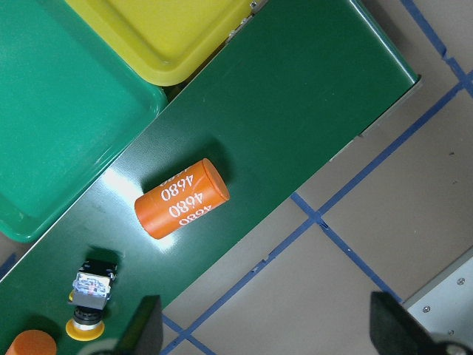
[request] How far left or right should I steer the arm to line up with the cylinder @ 196,190? (in centimetres) Just the number. Use signs: + is right.
[reply] -5.1
[request] If the gripper moves 7 centimeters in the direction it points, is it still short of the cylinder @ 196,190, or not? Return a boolean.
[reply] true
